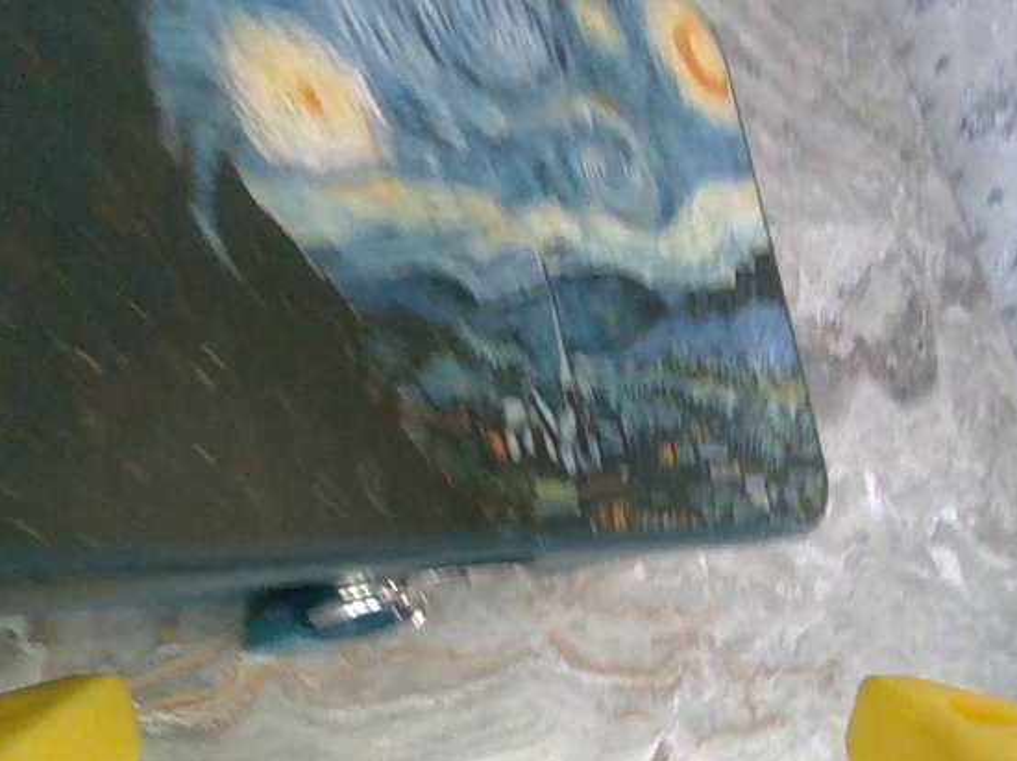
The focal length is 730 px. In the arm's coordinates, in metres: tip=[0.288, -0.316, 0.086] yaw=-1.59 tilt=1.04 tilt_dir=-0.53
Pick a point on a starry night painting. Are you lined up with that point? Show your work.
Starry night painting: at (243, 268)
Where the gripper would land if lowered vertically: (262, 722)
Offset right in the picture ~ -0.041 m
Offset up in the picture ~ 0.045 m
Picture right, in the arm's axes = (cos(yaw), sin(yaw)) = (cos(-1.59), sin(-1.59)) = (-0.019, -1.000)
Picture up, in the arm's axes = (-sin(yaw), cos(yaw)) = (1.000, -0.019)
Move = offset right * picture right + offset up * picture up = -0.041 * (-0.019, -1.000) + 0.045 * (1.000, -0.019) = (0.046, 0.040) m
New position = tip + move = (0.288, -0.316) + (0.046, 0.040) = (0.334, -0.276) m
Length of the move = sqrt(0.046**2 + 0.040**2) = 0.061 m
Lined up (within 0.02 m)? 0.061 >= 0.02, so no
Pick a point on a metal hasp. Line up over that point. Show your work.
Metal hasp: at (337, 610)
Where the gripper would land if lowered vertically: (262, 722)
Offset right in the picture ~ -0.005 m (measured parallel to the ground, though from here the point appears right of the landing spot)
Offset up in the picture ~ 0.016 m
Picture right, in the arm's axes = (cos(yaw), sin(yaw)) = (cos(-1.59), sin(-1.59)) = (-0.019, -1.000)
Picture up, in the arm's axes = (-sin(yaw), cos(yaw)) = (1.000, -0.019)
Move = offset right * picture right + offset up * picture up = -0.005 * (-0.019, -1.000) + 0.016 * (1.000, -0.019) = (0.016, 0.005) m
New position = tip + move = (0.288, -0.316) + (0.016, 0.005) = (0.304, -0.311) m
Length of the move = sqrt(0.016**2 + 0.005**2) = 0.017 m
Lined up before the move (within 0.02 m)? 0.017 < 0.02, so yes
